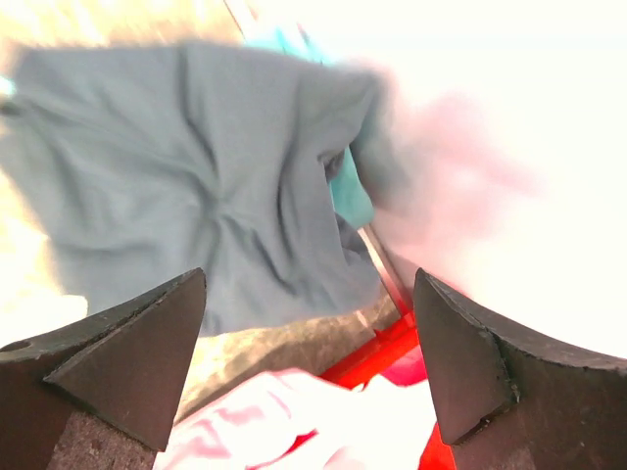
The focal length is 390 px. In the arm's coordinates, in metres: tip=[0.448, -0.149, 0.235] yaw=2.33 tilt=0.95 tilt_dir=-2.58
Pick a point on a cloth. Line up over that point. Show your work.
Cloth: at (162, 162)
Where the gripper would land: (270, 268)
Error right in the picture ≈ -0.074 m
Error up in the picture ≈ 0.074 m
Picture right, in the arm's axes = (cos(yaw), sin(yaw)) = (cos(2.33), sin(2.33)) = (-0.688, 0.725)
Picture up, in the arm's axes = (-sin(yaw), cos(yaw)) = (-0.725, -0.688)
Move = error right × picture right + error up × picture up = -0.074 × (-0.688, 0.725) + 0.074 × (-0.725, -0.688) = (-0.003, -0.105) m
New position = tip + move = (0.448, -0.149) + (-0.003, -0.105) = (0.445, -0.254) m
Length of the move = √((-0.003)² + (-0.105)²) = 0.105 m
Lined up before moving (within 0.02 m)? 0.105 ≥ 0.02, so no
